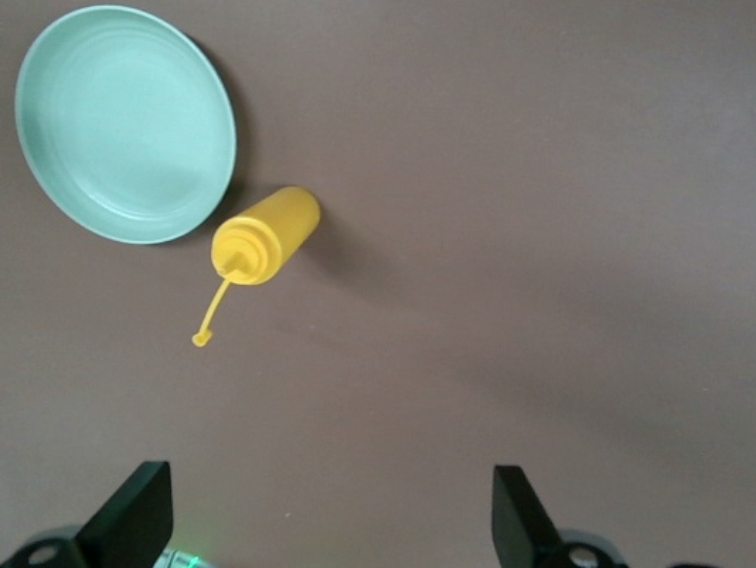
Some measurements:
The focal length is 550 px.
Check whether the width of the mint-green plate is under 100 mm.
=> No
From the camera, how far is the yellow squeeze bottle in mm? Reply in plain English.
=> From the viewpoint of this photo, the yellow squeeze bottle is 356 mm away.
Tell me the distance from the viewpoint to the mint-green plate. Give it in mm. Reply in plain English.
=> The mint-green plate lies at roughly 484 mm from the camera.
